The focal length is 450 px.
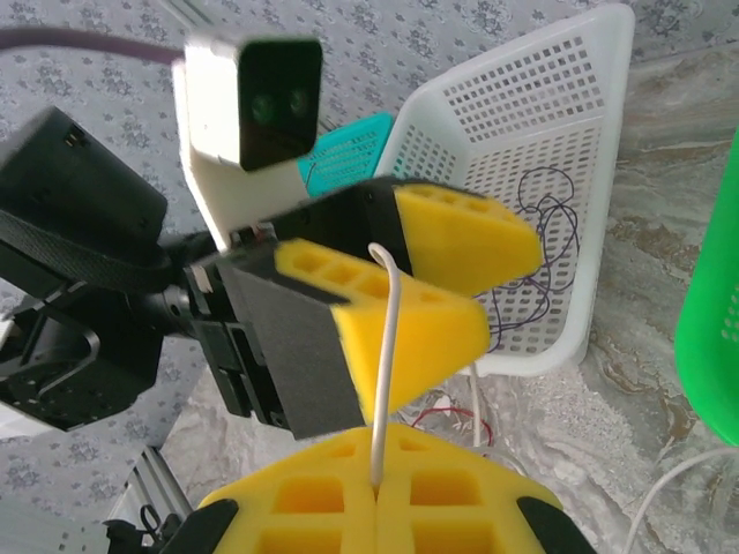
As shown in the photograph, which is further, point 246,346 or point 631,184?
point 631,184

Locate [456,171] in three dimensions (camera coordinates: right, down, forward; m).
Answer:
(0.110, -0.136, 0.578)

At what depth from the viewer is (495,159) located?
552 mm

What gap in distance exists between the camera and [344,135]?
647 millimetres

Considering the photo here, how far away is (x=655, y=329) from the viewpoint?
348mm

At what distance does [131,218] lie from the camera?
0.189m

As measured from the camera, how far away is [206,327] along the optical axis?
0.152 metres

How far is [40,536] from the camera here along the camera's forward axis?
0.428m

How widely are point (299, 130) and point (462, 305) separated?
0.095m

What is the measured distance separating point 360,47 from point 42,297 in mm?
628

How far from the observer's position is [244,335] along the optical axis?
146 millimetres

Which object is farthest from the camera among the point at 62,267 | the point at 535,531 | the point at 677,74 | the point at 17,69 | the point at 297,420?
the point at 17,69

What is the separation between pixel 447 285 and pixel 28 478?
0.867 meters

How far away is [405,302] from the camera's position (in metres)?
0.112

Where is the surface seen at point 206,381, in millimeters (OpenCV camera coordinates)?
(-293, 185, 799)

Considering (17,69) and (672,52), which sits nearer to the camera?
(672,52)

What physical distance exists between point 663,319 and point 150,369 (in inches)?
14.24
